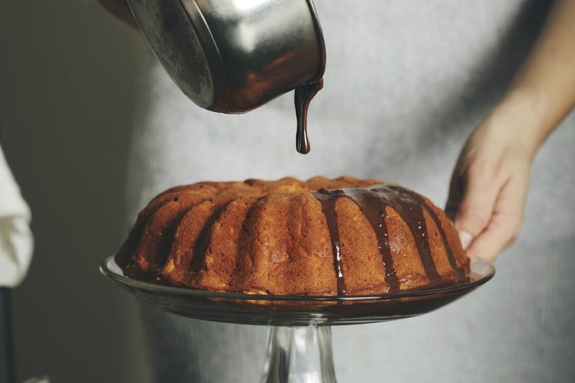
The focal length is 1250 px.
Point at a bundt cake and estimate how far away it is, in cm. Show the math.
Location: (294, 238)
Opposite edges: (127, 238), (457, 240)
Apparent size = sqrt((457 - 127)**2 + (240 - 238)**2) = 330 px
Real size ~ 23.8 cm
Depth = focal length * real size / apparent size = 1250 * 23.8 / 330 = 90.2 cm
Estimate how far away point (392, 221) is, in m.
0.907
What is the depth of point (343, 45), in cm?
125.4
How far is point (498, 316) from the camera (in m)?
1.297
